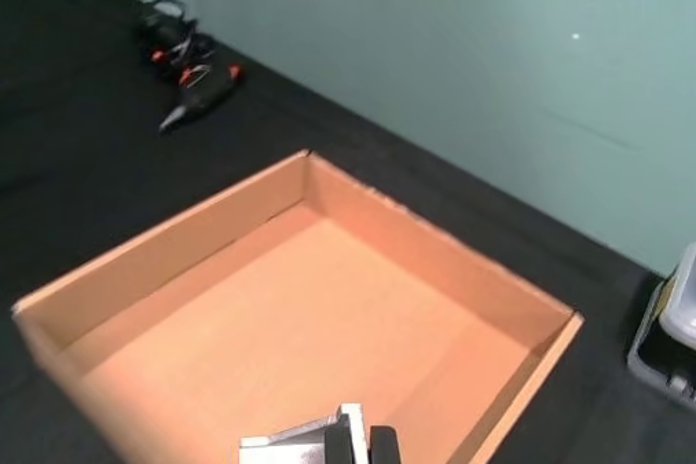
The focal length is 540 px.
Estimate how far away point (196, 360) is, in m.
0.282
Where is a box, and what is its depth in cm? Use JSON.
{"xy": [296, 295], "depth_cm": 32.2}
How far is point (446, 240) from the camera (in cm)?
31.9
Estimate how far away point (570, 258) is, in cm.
38.0
